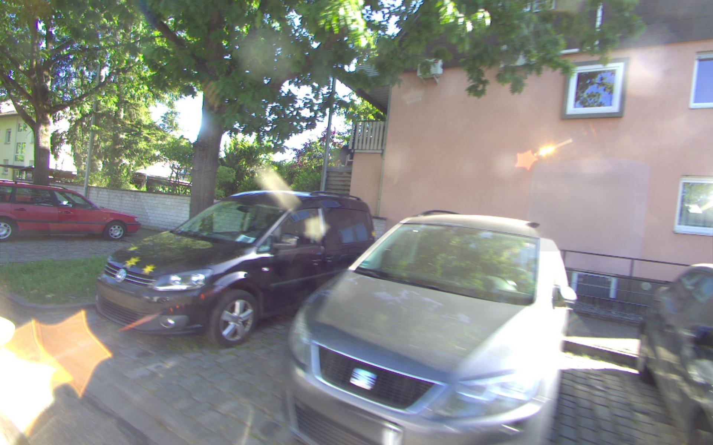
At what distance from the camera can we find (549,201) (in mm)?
10207

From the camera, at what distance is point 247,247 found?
4332 mm

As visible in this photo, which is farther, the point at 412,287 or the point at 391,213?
the point at 391,213

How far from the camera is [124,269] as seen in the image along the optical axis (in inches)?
152

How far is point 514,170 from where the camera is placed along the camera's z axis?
1049 cm

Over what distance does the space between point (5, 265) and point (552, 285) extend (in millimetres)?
8314

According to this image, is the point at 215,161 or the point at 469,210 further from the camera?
the point at 469,210

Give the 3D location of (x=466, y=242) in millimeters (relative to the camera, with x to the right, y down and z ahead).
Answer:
(974, 87, 3302)

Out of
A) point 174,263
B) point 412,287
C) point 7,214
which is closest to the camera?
point 412,287

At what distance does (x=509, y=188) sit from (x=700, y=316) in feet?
25.7

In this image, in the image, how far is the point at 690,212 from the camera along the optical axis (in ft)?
29.2

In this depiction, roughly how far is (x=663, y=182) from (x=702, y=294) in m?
7.46

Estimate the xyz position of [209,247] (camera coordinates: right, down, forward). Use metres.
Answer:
(-1.69, 0.17, 4.17)

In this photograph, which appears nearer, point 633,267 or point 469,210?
point 633,267

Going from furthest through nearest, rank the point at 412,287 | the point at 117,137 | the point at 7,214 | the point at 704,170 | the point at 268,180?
the point at 268,180
the point at 117,137
the point at 7,214
the point at 704,170
the point at 412,287

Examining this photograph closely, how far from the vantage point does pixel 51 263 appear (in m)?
7.06

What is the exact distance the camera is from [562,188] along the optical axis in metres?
10.0

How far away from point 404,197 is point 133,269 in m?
9.30

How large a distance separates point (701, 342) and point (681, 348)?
1.29 ft

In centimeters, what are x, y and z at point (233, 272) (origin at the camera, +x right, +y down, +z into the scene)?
(-135, 42, 399)

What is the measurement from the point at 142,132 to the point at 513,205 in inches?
596

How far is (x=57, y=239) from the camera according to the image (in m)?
10.9

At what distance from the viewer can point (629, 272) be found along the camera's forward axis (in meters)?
9.17
